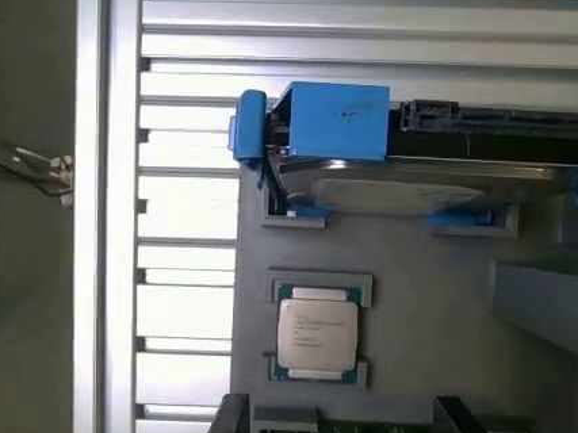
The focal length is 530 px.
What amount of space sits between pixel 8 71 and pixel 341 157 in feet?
3.923

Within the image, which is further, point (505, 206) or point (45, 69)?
point (45, 69)

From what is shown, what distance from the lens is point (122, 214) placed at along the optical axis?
1.008 ft

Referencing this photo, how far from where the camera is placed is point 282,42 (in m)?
0.307

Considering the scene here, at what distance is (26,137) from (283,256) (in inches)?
40.05

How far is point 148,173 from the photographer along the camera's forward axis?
0.309 metres

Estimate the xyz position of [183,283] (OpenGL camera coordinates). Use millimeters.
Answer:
(-61, -39, -306)

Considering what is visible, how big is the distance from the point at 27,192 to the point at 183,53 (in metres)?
0.972

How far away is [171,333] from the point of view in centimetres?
30.4

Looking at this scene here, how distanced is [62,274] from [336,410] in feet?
3.223

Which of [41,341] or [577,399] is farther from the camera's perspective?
[41,341]

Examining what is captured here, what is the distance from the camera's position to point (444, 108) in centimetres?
14.8

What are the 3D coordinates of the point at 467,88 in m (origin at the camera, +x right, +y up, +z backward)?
(0.100, 0.071, -0.302)

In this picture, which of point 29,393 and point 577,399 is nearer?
point 577,399

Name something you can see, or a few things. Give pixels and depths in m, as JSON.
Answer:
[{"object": "cpu", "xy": [317, 336], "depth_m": 0.280}]

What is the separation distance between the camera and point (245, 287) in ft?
0.972

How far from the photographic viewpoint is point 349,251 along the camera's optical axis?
0.964 feet

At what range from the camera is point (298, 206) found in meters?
0.281
